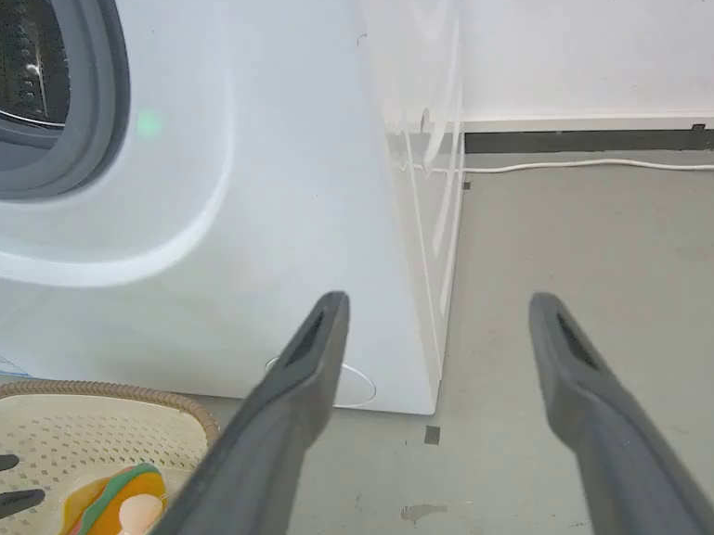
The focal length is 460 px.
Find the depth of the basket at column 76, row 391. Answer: Roughly 45.5 cm.
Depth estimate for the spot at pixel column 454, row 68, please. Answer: Roughly 60.5 cm.
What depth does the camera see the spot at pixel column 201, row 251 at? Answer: Roughly 35.0 cm.
